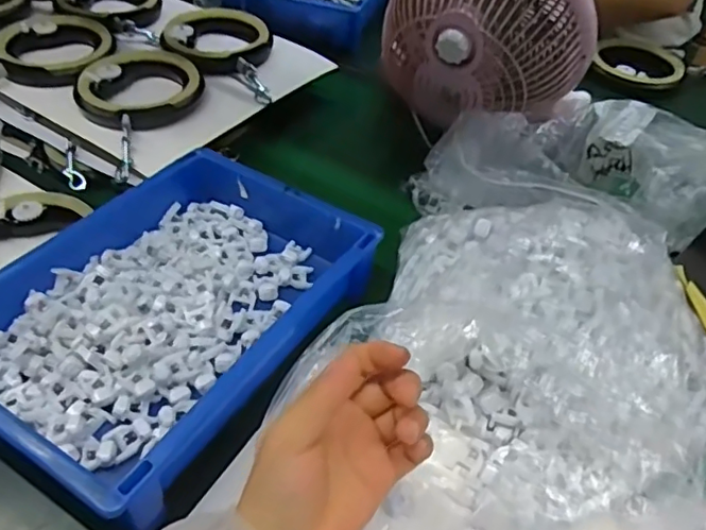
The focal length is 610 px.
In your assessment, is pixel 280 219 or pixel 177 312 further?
pixel 280 219

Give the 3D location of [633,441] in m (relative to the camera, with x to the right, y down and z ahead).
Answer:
(0.179, 0.113, 0.394)

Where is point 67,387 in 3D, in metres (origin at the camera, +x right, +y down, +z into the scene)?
(-0.196, 0.084, 0.415)

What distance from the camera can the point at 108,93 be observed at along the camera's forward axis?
25.90 inches

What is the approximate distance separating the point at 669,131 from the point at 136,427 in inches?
21.25

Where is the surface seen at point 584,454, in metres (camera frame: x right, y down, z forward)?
(0.155, 0.127, 0.412)

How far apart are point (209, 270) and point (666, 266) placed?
352 mm

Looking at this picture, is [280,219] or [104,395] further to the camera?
[280,219]

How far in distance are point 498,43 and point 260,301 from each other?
0.33 meters

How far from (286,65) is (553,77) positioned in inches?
12.63

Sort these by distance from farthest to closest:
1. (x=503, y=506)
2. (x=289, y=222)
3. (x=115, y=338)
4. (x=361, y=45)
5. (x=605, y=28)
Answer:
(x=605, y=28) > (x=361, y=45) > (x=289, y=222) > (x=115, y=338) > (x=503, y=506)

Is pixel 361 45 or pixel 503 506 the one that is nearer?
pixel 503 506

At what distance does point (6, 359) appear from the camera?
0.42 meters

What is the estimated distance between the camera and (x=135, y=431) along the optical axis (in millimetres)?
405

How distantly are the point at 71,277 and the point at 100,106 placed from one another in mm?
257

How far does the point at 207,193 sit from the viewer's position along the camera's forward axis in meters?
0.59

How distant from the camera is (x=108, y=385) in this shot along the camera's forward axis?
42.1 centimetres

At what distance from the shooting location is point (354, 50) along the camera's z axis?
2.804 feet

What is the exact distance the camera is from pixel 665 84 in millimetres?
849

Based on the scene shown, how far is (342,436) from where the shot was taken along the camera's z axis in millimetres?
337

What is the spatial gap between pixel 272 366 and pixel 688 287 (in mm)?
314

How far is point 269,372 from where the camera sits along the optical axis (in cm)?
45.2

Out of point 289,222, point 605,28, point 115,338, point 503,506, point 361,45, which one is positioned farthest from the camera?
point 605,28
